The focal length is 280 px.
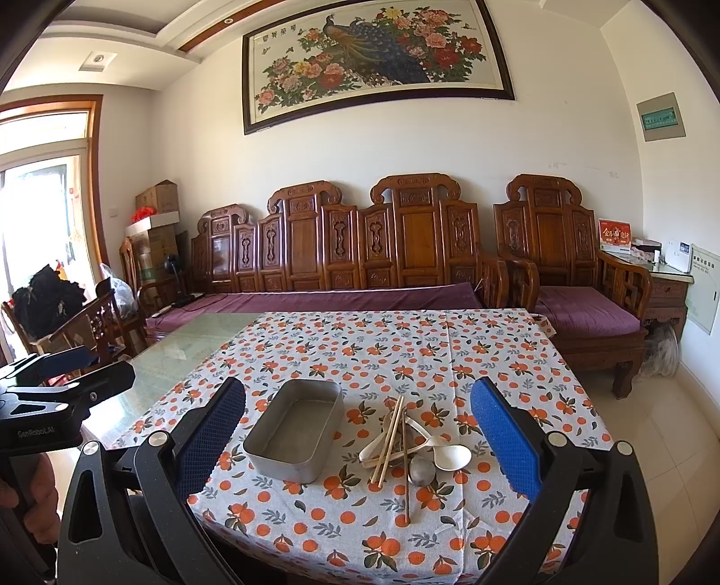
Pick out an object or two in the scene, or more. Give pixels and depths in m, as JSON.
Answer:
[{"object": "metal spoon", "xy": [421, 470], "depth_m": 0.343}]

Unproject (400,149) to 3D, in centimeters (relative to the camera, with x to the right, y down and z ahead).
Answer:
(24.7, -91.4, 144.7)

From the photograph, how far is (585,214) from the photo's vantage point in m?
1.193

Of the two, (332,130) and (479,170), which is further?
(332,130)

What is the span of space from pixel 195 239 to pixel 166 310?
26.41 inches

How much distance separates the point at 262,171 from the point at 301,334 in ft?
4.570

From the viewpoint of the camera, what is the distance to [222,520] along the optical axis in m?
0.275

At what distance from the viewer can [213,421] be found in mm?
85

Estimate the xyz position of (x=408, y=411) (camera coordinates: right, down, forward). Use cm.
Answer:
(9.5, 20.3, 49.2)

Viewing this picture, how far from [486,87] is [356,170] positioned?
1.000 metres

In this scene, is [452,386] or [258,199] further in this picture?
[258,199]

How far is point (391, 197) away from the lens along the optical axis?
1.525 meters

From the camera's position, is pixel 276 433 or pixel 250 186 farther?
pixel 250 186

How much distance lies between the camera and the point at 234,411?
0.102m

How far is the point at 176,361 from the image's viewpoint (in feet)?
2.451

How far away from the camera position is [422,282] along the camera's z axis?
153.7 centimetres

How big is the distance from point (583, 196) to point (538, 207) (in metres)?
0.388

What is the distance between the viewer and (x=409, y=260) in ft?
5.057
